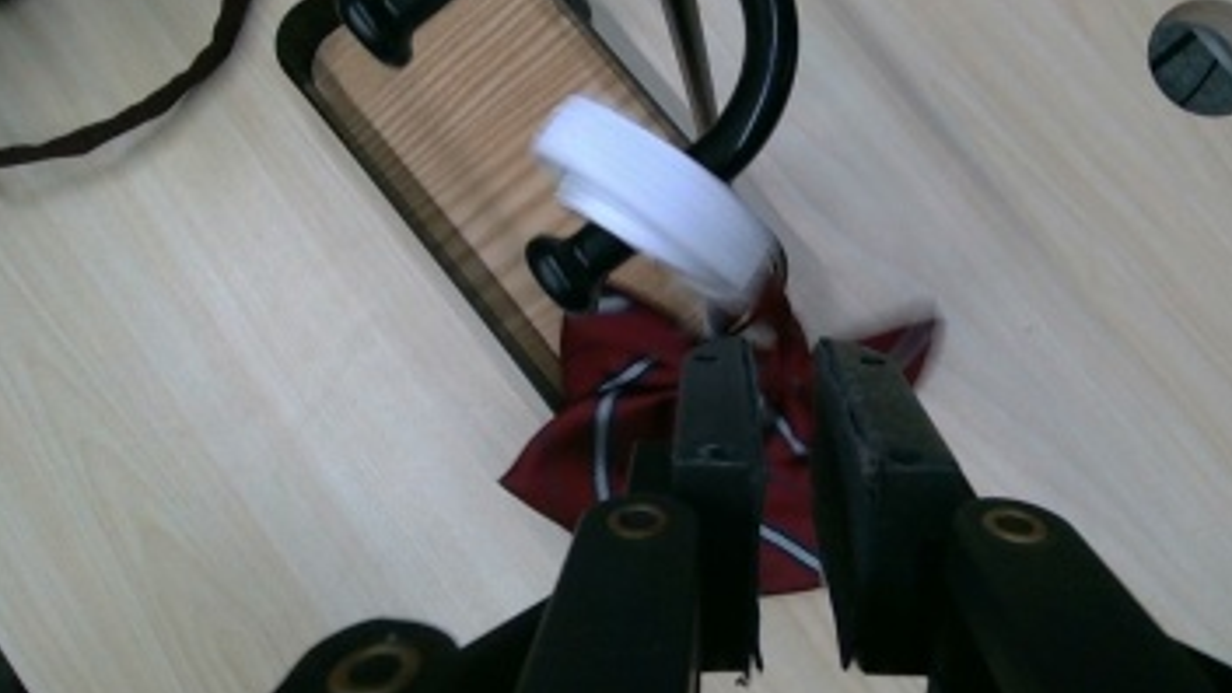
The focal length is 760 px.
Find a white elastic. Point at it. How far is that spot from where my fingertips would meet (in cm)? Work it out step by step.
Where the fingertips would meet: pixel (765, 401), depth ≈ 11.2 cm
White elastic: pixel (638, 187), depth ≈ 10.1 cm
Forward = object depth − fingertip depth = 10.1 − 11.2 = -1.1 cm
Right of the fingertips ≈ -1.8 cm
Down from the fingertips ≈ -2.9 cm
Total distance = √(forward² + right² + down²) = √((-1.1)² + (-1.8)² + (-2.9)²) = 3.6 cm
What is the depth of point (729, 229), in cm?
9.8
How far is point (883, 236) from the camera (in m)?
0.30
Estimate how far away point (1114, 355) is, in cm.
29.1
